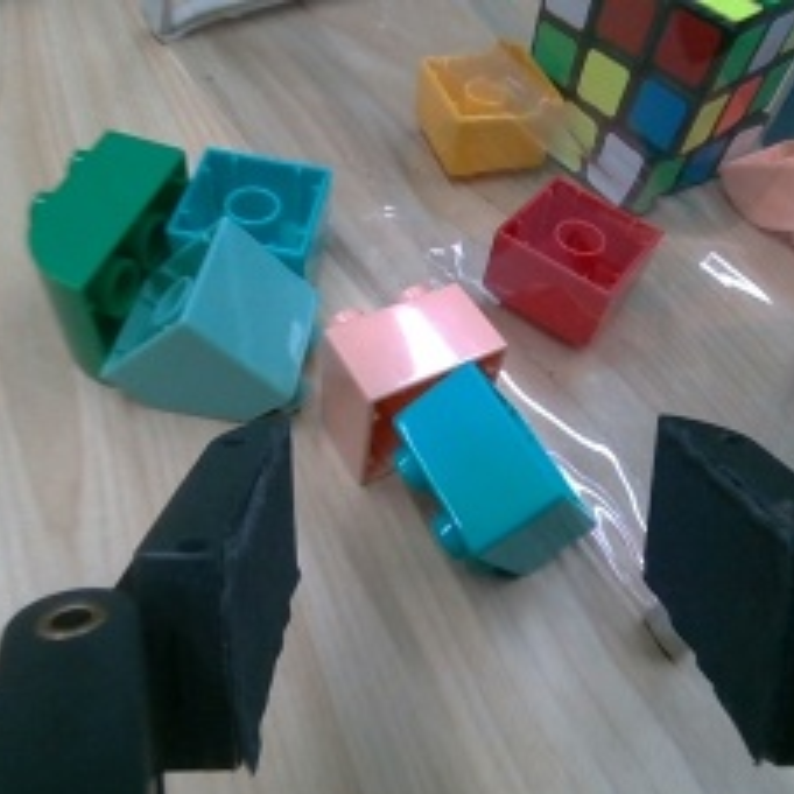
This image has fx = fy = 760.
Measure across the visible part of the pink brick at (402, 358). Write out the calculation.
Real span: about 4.1 cm
Opposite edges: (327, 426), (470, 297)
Span in pixels = sqrt((470 - 327)^2 + (426 - 297)^2) = 193 px
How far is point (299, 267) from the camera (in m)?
0.174
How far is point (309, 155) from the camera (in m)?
0.225
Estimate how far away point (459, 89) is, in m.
0.217
